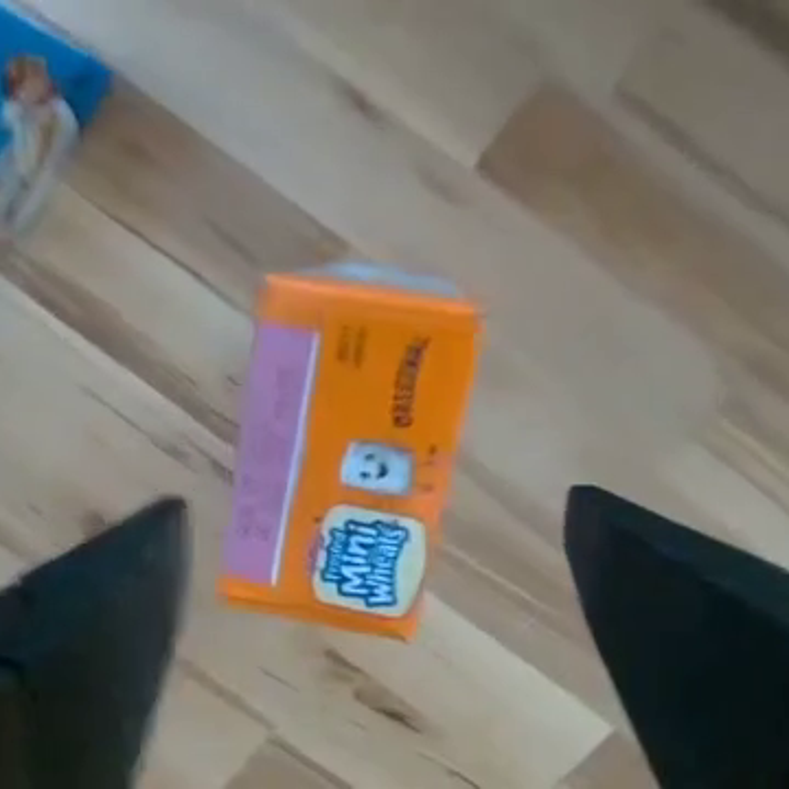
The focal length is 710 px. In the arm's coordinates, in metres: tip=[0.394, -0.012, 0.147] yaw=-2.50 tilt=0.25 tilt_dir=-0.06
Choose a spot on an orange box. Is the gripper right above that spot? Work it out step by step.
Orange box: at (364, 360)
Spot straight below the gripper: (396, 461)
Gap right in the picture ≈ -0.007 m
Gap up in the picture ≈ 0.019 m
Picture right, in the arm's axes = (cos(yaw), sin(yaw)) = (cos(-2.50), sin(-2.50)) = (-0.801, -0.598)
Picture up, in the arm's axes = (-sin(yaw), cos(yaw)) = (0.598, -0.801)
Move = gap right · picture right + gap up · picture up = -0.007 · (-0.801, -0.598) + 0.019 · (0.598, -0.801) = (0.017, -0.011) m
Target = tip + move = (0.394, -0.012) + (0.017, -0.011) = (0.411, -0.023) m
Length of the move = √(0.017² + (-0.011)²) = 0.02025 m
Lined up (within 0.02 m)? 0.02025 ≥ 0.02, so no
